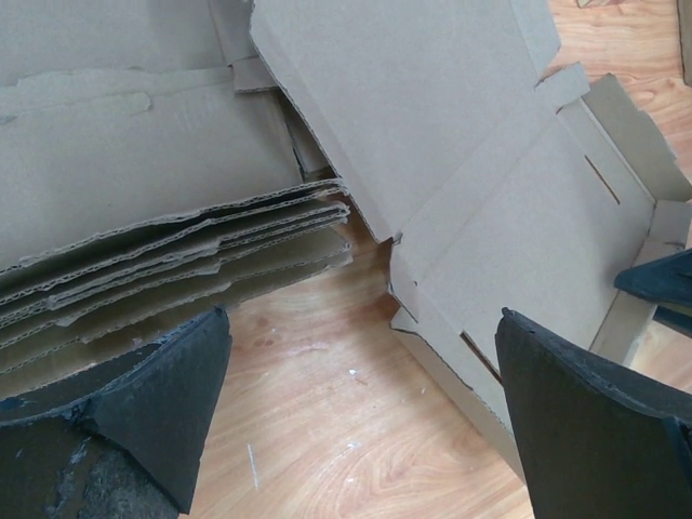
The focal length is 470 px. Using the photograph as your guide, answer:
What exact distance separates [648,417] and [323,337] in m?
0.202

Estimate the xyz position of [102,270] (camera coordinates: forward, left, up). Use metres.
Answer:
(0.164, 0.084, -0.004)

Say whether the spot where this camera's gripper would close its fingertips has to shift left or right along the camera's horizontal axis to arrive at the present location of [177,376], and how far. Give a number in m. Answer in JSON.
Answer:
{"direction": "left", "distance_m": 0.044}

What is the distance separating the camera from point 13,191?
0.192 m

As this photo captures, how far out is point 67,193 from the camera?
0.652ft

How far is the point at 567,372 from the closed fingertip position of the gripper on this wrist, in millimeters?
68

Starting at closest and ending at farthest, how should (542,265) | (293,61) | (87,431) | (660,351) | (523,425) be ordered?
(87,431), (523,425), (293,61), (542,265), (660,351)

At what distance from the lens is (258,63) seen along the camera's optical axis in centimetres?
22.9

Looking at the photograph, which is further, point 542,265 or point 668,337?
point 668,337

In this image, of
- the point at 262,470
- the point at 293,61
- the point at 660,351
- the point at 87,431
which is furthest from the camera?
the point at 660,351

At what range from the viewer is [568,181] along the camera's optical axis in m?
0.341

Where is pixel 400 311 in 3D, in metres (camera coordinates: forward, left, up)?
(0.246, -0.029, -0.028)

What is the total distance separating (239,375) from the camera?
0.795ft

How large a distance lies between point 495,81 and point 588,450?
0.899 feet

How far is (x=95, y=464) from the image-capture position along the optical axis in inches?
3.02

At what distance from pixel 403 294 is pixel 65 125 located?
0.559 ft

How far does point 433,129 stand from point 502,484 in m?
0.225

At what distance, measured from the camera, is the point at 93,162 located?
0.203 meters

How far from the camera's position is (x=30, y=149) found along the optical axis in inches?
7.69

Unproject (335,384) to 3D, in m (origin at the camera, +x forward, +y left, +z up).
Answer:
(0.260, 0.005, -0.070)

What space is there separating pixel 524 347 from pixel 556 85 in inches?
11.56

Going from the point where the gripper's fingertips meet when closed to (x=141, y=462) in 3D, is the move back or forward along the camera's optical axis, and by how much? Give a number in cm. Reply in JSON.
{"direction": "back", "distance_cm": 5.8}

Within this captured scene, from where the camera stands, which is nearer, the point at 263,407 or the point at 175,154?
the point at 175,154

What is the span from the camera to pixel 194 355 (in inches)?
4.66

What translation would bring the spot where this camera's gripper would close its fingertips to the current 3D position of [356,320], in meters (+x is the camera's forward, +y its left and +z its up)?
(0.121, -0.001, -0.016)

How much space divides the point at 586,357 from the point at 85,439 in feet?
0.326

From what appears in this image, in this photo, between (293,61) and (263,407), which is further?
(263,407)
